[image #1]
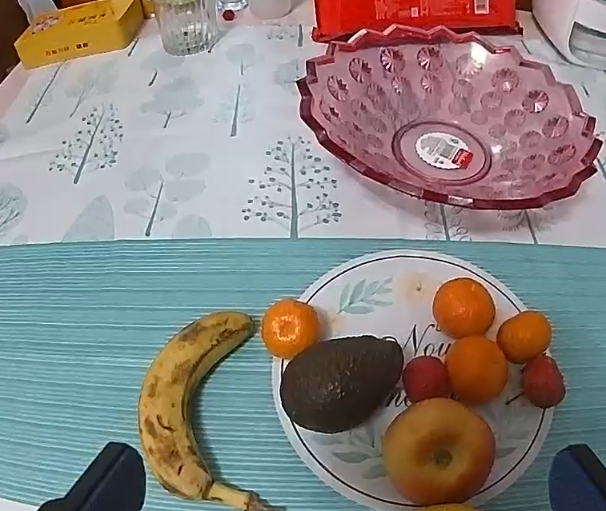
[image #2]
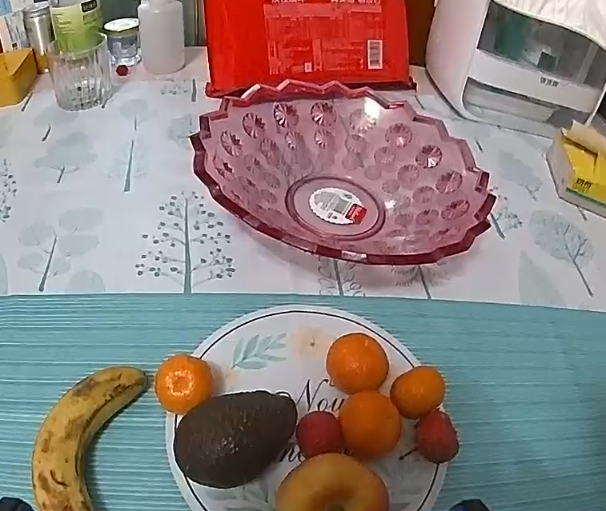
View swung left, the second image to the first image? yes
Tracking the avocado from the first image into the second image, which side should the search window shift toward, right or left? left
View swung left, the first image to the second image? no
